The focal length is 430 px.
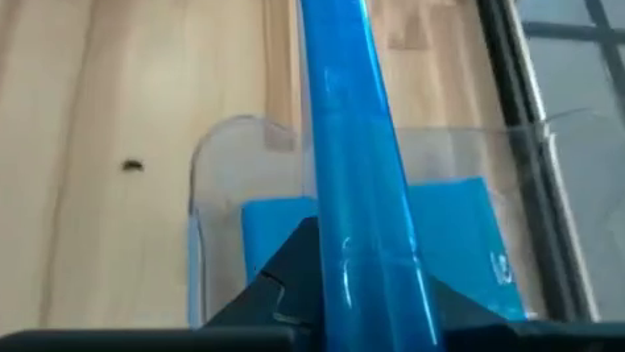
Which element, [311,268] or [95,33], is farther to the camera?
[95,33]

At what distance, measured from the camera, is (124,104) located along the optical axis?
1.084ft

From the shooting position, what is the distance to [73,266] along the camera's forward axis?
0.28 meters

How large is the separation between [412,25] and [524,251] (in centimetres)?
22.8

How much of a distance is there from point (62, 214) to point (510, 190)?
1.159 feet

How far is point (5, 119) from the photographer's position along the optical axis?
1.009 ft

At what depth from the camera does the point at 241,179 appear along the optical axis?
328 millimetres

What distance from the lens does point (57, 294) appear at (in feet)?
0.90

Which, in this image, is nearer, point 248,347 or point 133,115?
point 248,347

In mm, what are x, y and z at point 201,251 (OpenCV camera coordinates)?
(-79, 53, 301)

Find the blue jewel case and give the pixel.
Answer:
(354, 182)

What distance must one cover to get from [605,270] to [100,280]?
38.8 centimetres

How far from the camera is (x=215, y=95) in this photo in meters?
0.35

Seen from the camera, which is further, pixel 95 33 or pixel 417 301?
pixel 95 33

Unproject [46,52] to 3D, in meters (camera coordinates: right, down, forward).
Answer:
(-0.215, -0.100, 0.334)

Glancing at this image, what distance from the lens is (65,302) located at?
0.27m

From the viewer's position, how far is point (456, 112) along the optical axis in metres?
0.39

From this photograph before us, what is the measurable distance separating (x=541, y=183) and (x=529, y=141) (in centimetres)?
4.0
